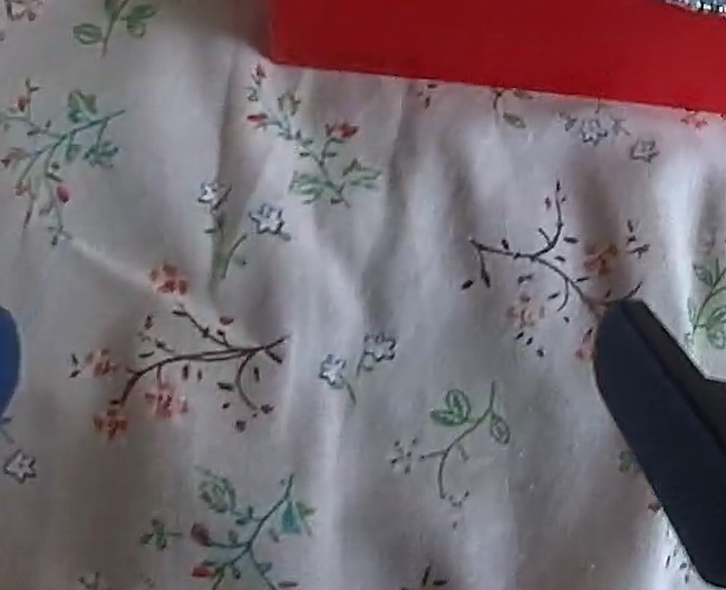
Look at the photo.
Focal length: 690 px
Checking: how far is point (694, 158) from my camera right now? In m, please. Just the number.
0.210
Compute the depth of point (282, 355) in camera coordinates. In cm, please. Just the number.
18.7
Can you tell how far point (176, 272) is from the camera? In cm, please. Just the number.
18.9
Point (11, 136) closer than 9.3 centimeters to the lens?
No.
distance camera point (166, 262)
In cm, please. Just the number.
18.9
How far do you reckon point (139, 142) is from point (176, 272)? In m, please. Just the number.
0.042
